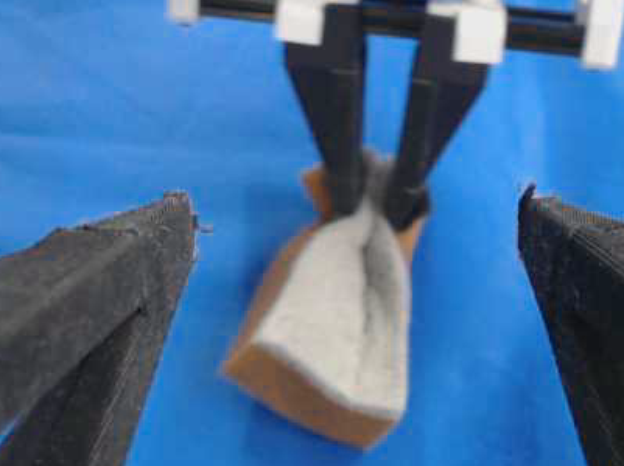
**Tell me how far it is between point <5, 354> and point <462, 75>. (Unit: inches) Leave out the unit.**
8.1

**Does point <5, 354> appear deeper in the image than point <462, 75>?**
No.

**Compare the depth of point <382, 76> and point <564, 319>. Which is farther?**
point <382, 76>

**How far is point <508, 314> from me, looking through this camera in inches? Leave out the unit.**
13.8

